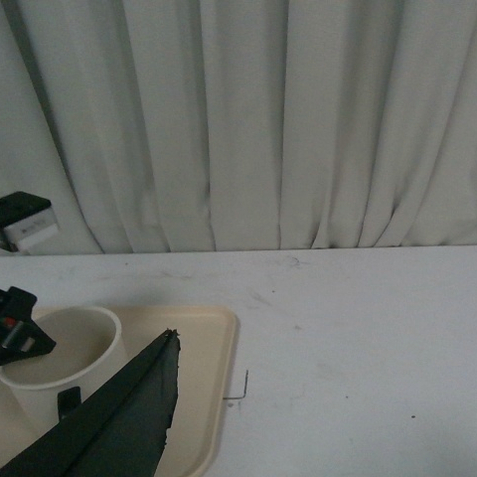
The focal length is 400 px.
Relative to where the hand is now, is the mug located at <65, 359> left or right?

left

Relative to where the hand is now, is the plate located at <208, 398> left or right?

left

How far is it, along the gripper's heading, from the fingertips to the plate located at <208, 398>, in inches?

about 7.1 in

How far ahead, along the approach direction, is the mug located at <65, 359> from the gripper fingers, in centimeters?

about 20.0 cm

